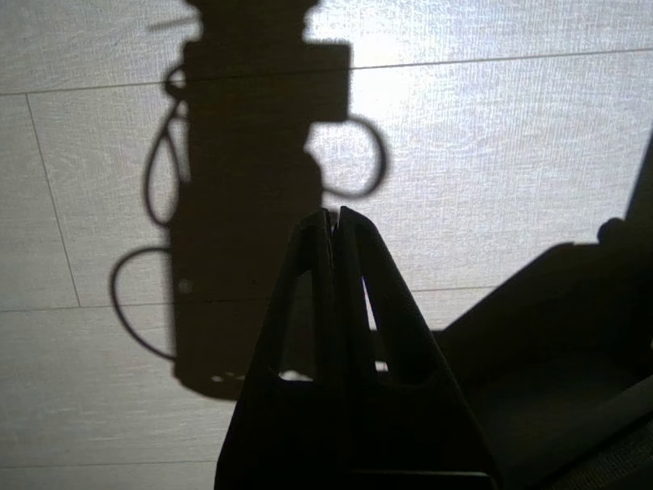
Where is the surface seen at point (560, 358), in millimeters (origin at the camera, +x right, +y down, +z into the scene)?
(219, 106, 515)

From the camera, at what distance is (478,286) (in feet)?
1.593

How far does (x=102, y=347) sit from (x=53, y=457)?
165 millimetres

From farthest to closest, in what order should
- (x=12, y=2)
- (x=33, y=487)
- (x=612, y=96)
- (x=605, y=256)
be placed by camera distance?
1. (x=33, y=487)
2. (x=605, y=256)
3. (x=612, y=96)
4. (x=12, y=2)

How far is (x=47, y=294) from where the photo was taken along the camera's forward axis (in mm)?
471

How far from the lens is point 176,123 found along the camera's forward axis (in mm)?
415

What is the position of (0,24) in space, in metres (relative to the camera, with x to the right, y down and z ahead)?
(-0.246, -0.166, 0.380)

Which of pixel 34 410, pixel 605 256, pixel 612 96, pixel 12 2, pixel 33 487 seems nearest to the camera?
pixel 12 2

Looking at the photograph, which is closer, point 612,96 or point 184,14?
point 184,14

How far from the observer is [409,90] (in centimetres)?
41.6

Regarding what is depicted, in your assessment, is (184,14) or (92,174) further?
(92,174)

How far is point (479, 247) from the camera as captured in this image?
47.0 cm

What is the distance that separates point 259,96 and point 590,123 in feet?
0.855

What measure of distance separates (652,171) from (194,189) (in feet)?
1.234

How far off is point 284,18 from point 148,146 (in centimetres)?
14.6

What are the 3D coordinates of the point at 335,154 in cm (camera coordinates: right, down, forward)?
(0.6, -7.4, 43.2)

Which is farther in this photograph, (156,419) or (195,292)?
(156,419)

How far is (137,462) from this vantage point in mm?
556

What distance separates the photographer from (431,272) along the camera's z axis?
1.570ft

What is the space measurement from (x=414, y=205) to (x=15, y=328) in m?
0.389

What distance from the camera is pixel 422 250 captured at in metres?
0.470

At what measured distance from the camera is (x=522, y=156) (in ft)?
1.447
